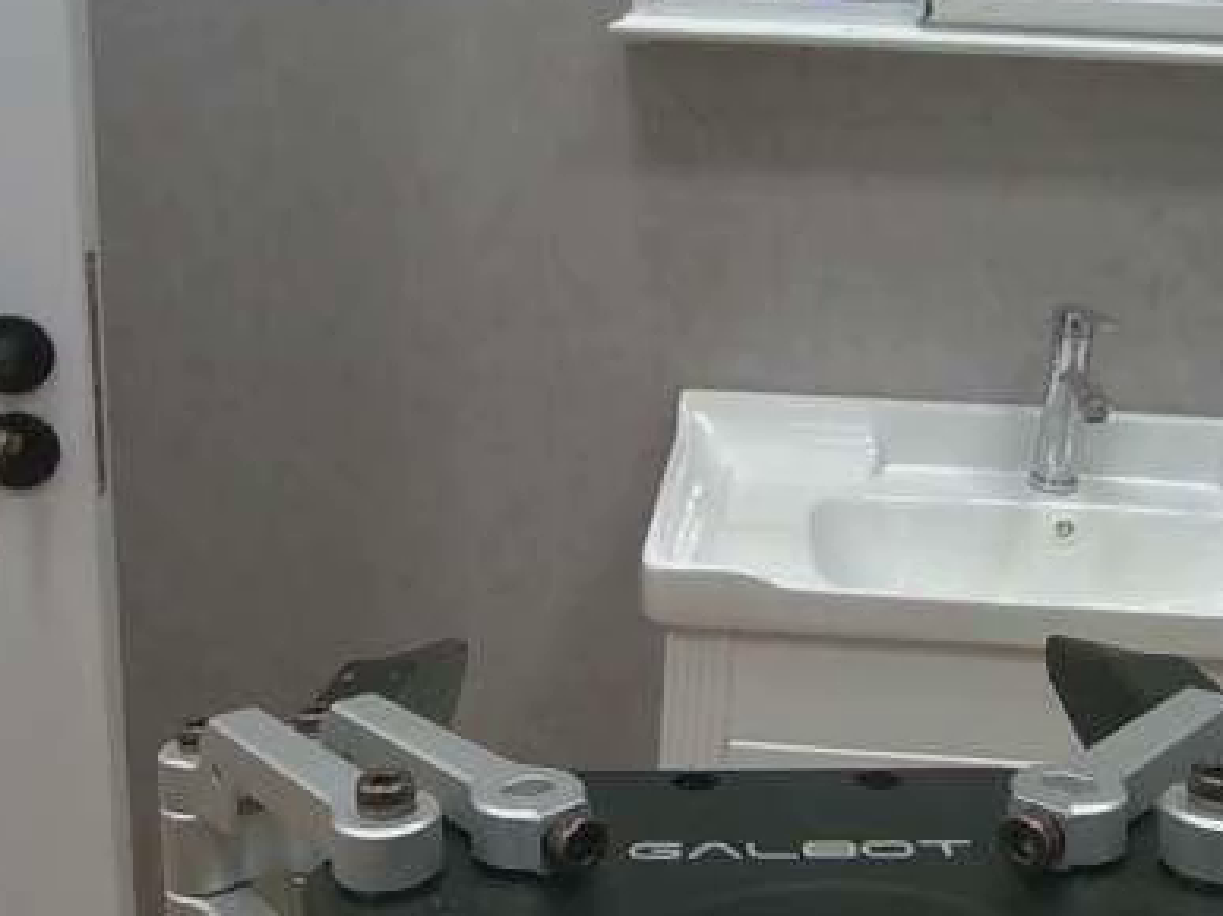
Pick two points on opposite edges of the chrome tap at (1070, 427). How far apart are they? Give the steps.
Real size ≈ 19.3 cm
Edge pixels: (1060, 495), (1089, 311)
Size in the image = √((1089 - 1060)² + (495 - 311)²) = 186 px
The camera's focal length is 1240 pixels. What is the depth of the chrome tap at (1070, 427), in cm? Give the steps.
Distance from the camera = focal length · real size / size in the image = 1240 · 19.3 / 186 = 128.7 cm
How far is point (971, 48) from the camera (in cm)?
114.6
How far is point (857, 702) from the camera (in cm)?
91.8
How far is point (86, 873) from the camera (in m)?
0.874
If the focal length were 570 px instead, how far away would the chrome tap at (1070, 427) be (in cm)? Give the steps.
Distance from the camera = focal length · real size / size in the image = 570 · 19.3 / 186 = 59.1 cm
